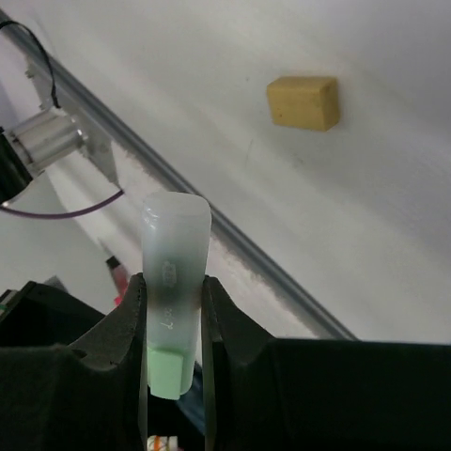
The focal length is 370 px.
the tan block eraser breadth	2.3cm
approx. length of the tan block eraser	3.3cm
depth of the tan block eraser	17.1cm
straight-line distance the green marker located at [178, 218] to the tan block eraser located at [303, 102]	9.6cm
